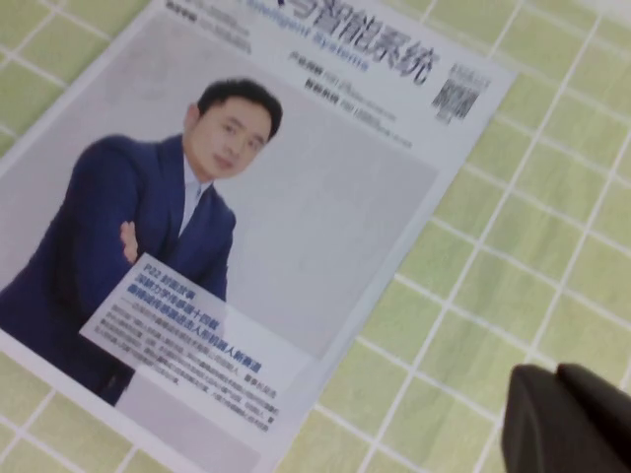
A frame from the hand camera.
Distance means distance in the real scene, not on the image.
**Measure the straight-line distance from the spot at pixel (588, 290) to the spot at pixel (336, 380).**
14.8 cm

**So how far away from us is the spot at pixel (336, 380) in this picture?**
30.3 cm

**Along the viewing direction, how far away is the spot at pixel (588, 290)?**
33.1 cm

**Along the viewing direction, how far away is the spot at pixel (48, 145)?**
33.7 cm

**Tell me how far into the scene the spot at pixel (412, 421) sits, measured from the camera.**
29.9 cm

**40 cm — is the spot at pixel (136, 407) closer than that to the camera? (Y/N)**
Y

